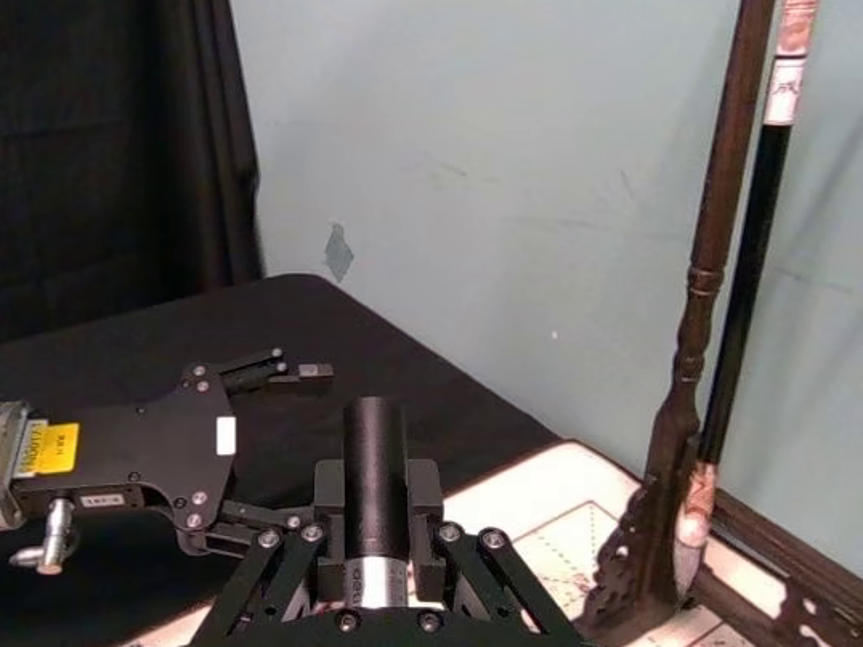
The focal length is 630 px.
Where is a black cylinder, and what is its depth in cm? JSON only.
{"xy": [376, 474], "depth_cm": 15.7}
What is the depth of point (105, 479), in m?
0.269
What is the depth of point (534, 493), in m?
0.423
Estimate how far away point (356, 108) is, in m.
0.642
